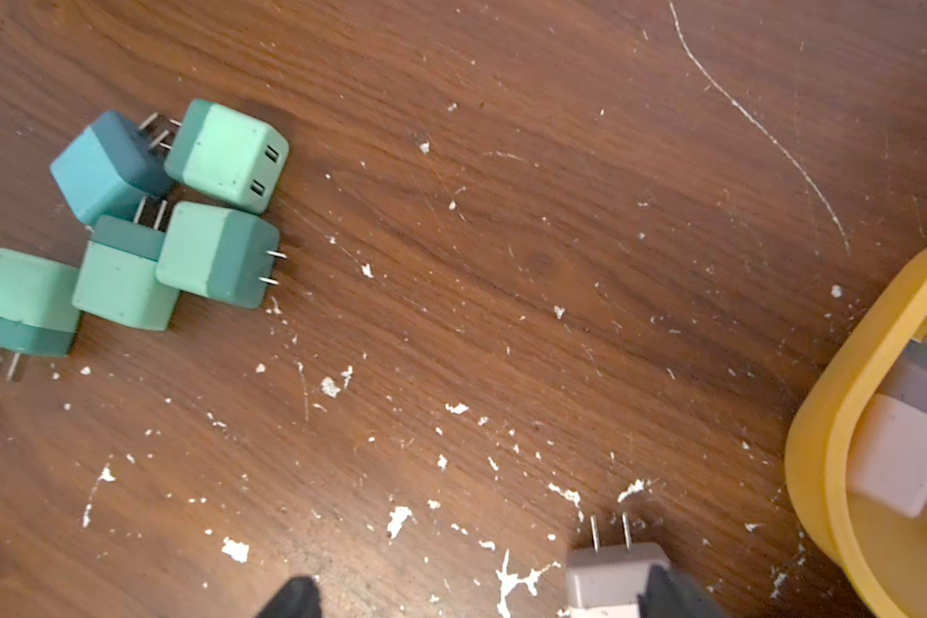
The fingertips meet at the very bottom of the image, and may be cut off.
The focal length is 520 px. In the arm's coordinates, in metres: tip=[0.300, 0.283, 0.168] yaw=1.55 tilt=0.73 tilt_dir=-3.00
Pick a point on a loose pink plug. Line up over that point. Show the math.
Loose pink plug: at (606, 616)
Spot straight below the gripper: (516, 515)
Gap right in the image ≈ 0.036 m
Gap up in the image ≈ -0.031 m
Image right, in the arm's axes = (cos(yaw), sin(yaw)) = (cos(1.55), sin(1.55)) = (0.021, 1.000)
Image up, in the arm's axes = (-sin(yaw), cos(yaw)) = (-1.000, 0.021)
Move = gap right * image right + gap up * image up = 0.036 * (0.021, 1.000) + (-0.031) * (-1.000, 0.021) = (0.032, 0.035) m
Goal = tip + move = (0.300, 0.283) + (0.032, 0.035) = (0.332, 0.318) m
Length of the move = sqrt(0.032^2 + 0.035^2) = 0.047 m
Lined up already (within 0.02 m)? 0.047 >= 0.02, so no
